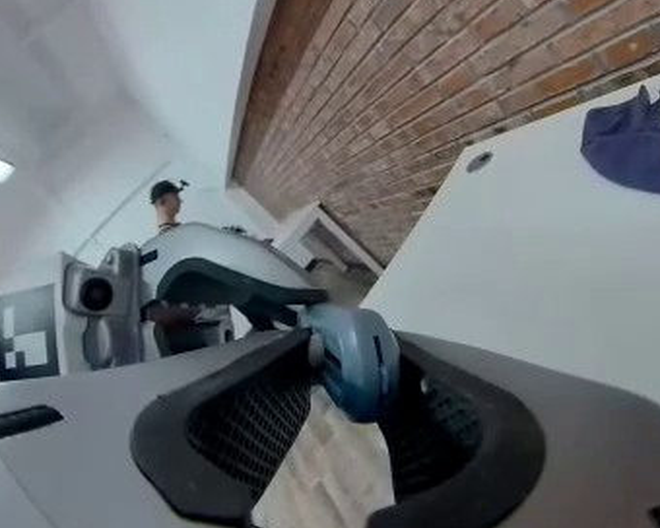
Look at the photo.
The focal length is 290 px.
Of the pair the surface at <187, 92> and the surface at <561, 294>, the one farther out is the surface at <187, 92>.
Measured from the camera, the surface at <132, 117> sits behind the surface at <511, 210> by 2.3 meters.
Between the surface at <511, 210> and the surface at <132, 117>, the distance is 3.7 meters.
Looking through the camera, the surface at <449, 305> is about 0.4 meters away.
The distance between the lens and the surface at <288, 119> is 1.2 meters.
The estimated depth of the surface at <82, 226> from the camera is 2.7 meters.
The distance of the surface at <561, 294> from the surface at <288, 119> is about 1.3 meters.
